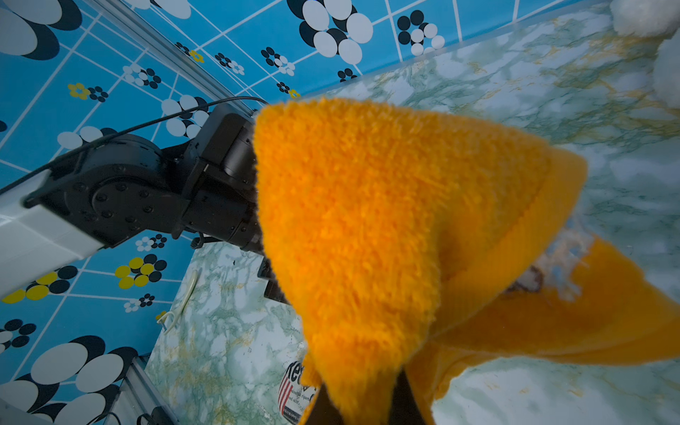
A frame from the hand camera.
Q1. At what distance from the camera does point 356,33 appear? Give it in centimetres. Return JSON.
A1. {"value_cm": 49.5}

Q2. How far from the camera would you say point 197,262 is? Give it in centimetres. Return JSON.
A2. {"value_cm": 62.9}

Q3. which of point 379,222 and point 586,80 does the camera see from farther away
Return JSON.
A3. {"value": "point 586,80"}

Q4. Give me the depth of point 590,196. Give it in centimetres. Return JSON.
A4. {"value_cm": 24.7}

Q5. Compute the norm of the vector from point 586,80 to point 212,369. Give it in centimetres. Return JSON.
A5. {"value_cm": 71.5}

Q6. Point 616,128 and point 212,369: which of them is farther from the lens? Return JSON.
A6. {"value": "point 212,369"}

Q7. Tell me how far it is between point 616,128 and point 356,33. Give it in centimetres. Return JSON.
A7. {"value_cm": 44.9}

